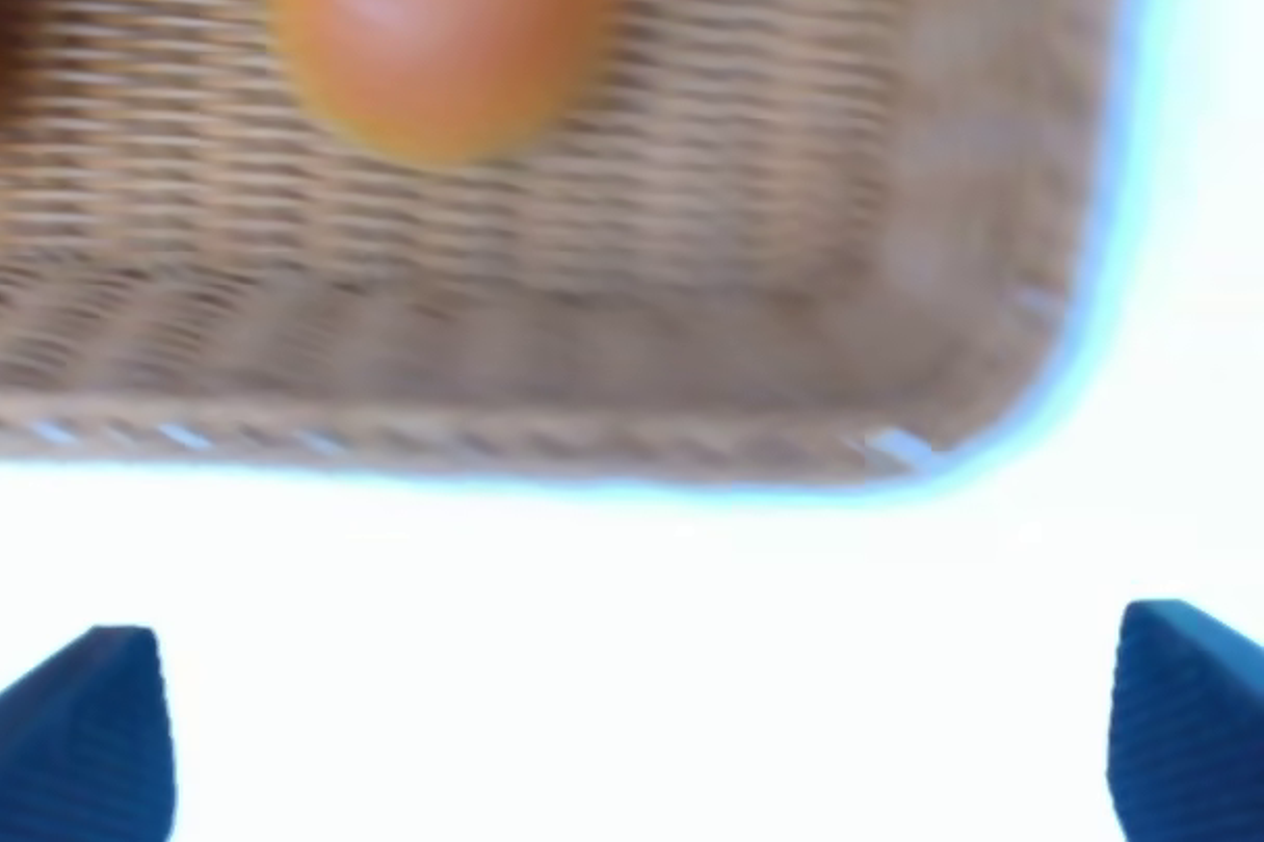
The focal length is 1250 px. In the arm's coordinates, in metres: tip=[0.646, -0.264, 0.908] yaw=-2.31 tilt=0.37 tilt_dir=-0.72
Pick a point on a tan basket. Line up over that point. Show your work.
Tan basket: at (786, 262)
Spot straight below the gripper: (618, 469)
Error right in the picture ≈ 0.039 m
Error up in the picture ≈ 0.049 m
Picture right, in the arm's axes = (cos(yaw), sin(yaw)) = (cos(-2.31), sin(-2.31)) = (-0.674, -0.739)
Picture up, in the arm's axes = (-sin(yaw), cos(yaw)) = (0.739, -0.674)
Move = error right × picture right + error up × picture up = 0.039 × (-0.674, -0.739) + 0.049 × (0.739, -0.674) = (0.010, -0.062) m
Goal = tip + move = (0.646, -0.264) + (0.010, -0.062) = (0.656, -0.326) m
Length of the move = √(0.010² + (-0.062)²) = 0.063 m
Lined up before moving (within 0.02 m)? 0.063 ≥ 0.02, so no
